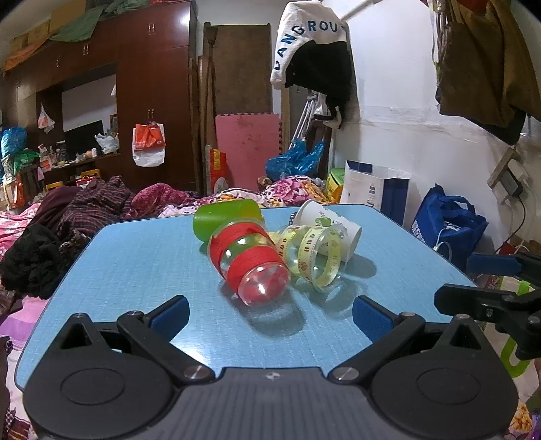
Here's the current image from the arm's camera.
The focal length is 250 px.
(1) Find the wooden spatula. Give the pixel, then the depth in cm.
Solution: not visible
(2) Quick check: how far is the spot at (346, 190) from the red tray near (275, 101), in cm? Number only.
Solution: not in the image
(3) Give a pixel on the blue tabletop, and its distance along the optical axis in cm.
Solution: (135, 257), 33 centimeters
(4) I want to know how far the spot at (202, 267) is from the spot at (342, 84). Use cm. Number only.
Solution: 128
